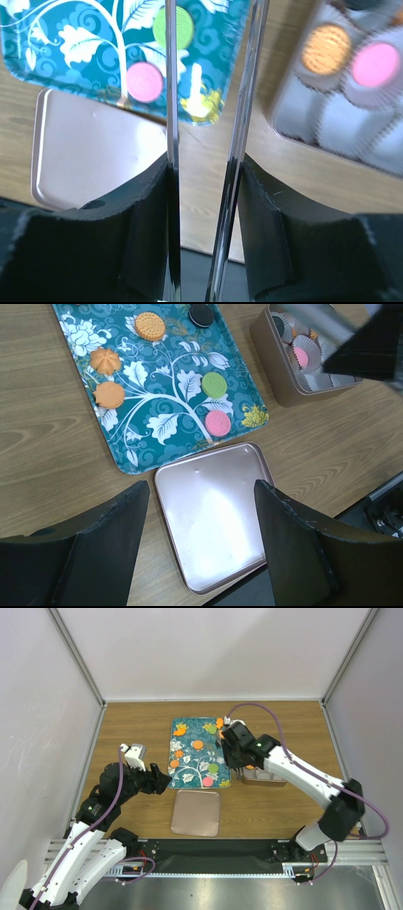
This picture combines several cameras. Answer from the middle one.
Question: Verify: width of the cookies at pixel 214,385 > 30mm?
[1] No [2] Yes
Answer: [2]

